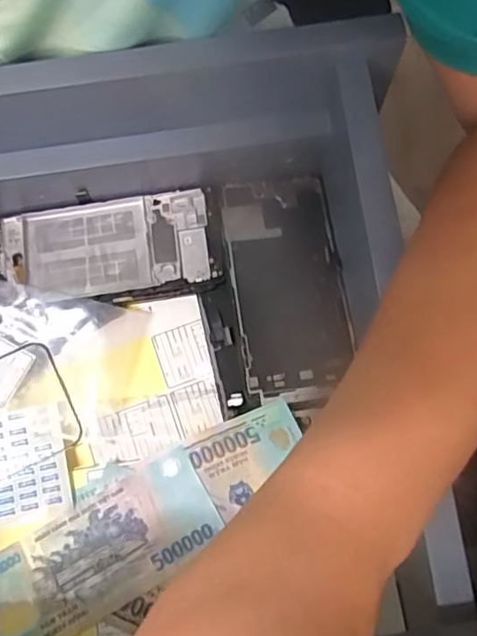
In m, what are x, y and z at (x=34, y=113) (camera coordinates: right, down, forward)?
(-0.149, -0.149, 0.421)

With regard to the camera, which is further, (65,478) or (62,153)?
(62,153)

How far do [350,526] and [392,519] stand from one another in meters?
0.017

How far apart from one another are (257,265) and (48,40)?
0.174 meters

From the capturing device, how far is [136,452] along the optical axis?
37.0cm

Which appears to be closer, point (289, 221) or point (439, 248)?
point (439, 248)

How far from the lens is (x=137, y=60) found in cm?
38.9

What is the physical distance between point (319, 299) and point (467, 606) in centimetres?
19.2

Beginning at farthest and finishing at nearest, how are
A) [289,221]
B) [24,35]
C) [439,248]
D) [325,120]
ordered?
[289,221]
[325,120]
[24,35]
[439,248]

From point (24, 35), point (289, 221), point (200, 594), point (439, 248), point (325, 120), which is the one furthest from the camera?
point (289, 221)

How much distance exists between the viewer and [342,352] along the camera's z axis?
360 millimetres

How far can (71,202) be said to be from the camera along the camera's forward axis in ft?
1.290

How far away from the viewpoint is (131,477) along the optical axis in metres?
0.357

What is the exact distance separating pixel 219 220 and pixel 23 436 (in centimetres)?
18.8

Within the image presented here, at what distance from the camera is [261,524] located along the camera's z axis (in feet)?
0.624

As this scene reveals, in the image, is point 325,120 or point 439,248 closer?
point 439,248

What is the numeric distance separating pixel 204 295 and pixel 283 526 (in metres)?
0.218

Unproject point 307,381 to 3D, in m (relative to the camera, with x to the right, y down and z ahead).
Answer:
(0.043, 0.039, 0.351)

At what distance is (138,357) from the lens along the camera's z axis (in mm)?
382

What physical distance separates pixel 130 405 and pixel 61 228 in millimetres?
130

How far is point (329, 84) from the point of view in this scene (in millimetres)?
340

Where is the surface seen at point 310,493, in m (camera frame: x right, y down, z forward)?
(0.025, 0.060, 0.194)

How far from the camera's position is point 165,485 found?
35.4 cm
